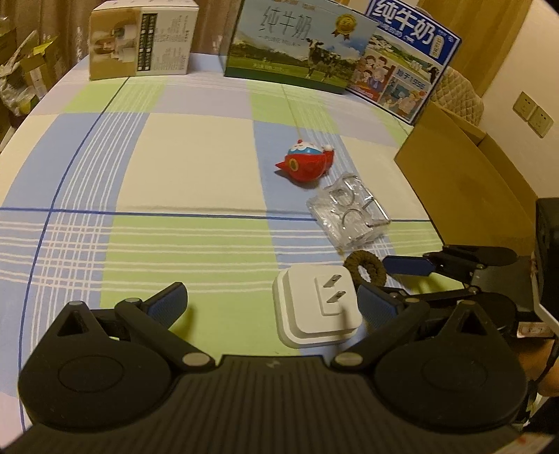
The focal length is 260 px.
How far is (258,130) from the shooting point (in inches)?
13.31

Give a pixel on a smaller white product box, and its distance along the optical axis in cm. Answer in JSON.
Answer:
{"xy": [140, 42], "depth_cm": 30.4}

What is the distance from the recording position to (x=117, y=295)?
6.41 inches

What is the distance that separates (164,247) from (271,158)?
0.555 feet

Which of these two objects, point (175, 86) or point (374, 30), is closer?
point (175, 86)

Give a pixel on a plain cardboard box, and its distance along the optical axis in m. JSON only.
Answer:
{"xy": [465, 182], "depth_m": 0.271}

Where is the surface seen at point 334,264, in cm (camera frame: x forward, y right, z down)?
(23.9, 5.7, 3.9)

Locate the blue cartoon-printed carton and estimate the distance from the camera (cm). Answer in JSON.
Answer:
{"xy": [405, 66], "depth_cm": 46.3}

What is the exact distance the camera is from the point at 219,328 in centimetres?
17.4

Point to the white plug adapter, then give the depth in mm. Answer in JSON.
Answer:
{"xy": [316, 307], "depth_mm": 180}

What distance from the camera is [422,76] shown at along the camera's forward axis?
0.462 metres

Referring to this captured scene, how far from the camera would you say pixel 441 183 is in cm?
31.2

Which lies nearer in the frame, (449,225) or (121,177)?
(121,177)

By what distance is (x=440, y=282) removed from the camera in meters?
0.265

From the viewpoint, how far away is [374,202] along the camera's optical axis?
271 millimetres

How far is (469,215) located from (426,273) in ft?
0.437

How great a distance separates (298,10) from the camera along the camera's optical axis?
0.342 meters

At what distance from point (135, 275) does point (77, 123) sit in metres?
0.239

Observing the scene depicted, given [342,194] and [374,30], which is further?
[374,30]

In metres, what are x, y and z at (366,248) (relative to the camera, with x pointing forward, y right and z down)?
(0.265, 0.099, 0.028)

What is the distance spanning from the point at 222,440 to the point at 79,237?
211 millimetres

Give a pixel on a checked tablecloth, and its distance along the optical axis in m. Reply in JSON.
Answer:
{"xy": [196, 168], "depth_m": 0.264}
